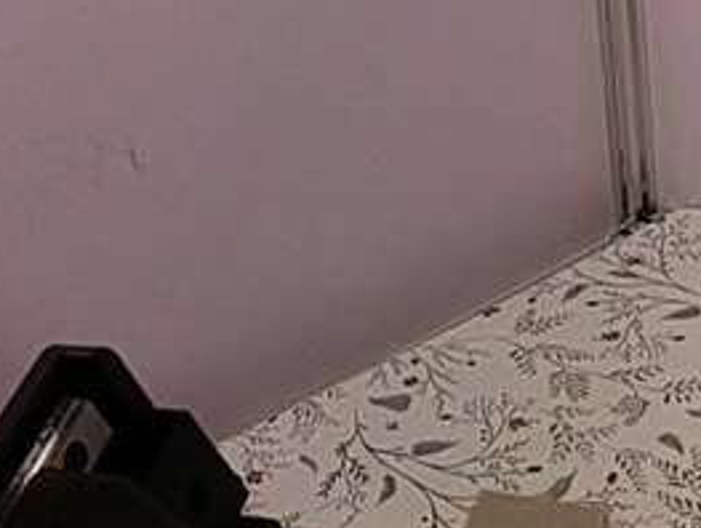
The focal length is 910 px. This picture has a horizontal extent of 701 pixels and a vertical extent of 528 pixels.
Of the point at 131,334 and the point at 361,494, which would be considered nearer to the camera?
the point at 361,494

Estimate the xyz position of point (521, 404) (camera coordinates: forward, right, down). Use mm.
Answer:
(620, 116, 98)

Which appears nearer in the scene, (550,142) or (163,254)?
(163,254)

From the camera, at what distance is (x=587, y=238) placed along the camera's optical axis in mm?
855

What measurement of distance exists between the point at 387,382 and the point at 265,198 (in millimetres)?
163

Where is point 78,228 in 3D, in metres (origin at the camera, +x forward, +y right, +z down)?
(0.612, -0.188, -0.022)

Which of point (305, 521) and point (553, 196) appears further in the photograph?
point (553, 196)

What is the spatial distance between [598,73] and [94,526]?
752mm

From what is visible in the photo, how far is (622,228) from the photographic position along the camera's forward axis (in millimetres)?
854

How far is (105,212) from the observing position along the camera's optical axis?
2.029 ft

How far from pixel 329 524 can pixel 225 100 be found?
29.5 centimetres

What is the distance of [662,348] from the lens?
633mm

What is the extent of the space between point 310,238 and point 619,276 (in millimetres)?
256

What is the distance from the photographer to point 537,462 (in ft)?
1.862

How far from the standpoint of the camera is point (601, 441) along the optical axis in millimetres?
569

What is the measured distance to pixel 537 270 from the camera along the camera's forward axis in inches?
32.86

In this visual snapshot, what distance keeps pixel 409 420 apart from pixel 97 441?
1.620 feet

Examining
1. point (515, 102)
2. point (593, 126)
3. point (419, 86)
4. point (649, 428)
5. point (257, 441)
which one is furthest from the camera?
point (593, 126)

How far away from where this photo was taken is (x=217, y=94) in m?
0.628

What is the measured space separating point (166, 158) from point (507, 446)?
302 mm

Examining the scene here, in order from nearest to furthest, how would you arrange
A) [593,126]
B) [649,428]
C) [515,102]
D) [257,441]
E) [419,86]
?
1. [649,428]
2. [257,441]
3. [419,86]
4. [515,102]
5. [593,126]

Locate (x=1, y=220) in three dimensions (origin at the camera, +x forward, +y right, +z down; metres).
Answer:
(0.584, -0.235, -0.025)

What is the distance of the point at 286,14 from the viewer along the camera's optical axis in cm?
63.3
